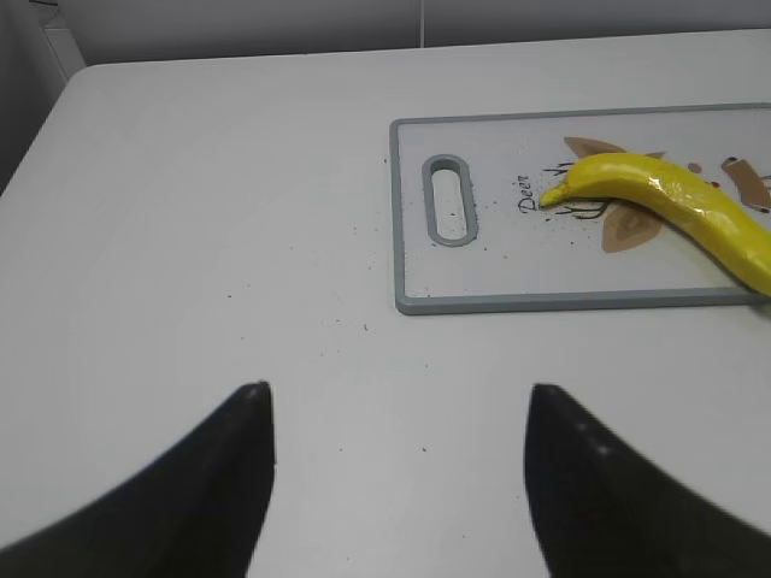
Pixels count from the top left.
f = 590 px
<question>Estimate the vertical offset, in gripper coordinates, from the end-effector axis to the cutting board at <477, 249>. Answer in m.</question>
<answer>down: 0.07</answer>
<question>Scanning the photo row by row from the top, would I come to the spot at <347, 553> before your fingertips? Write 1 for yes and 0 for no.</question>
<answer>0</answer>
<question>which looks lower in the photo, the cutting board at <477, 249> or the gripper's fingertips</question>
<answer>the gripper's fingertips</answer>
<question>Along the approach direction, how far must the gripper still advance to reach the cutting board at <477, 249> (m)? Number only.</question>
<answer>0.33</answer>
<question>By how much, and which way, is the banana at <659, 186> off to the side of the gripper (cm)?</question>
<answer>right: 20</answer>
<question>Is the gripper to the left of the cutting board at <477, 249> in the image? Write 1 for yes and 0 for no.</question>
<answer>1</answer>
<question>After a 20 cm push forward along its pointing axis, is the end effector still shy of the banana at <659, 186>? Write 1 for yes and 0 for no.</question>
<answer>1</answer>
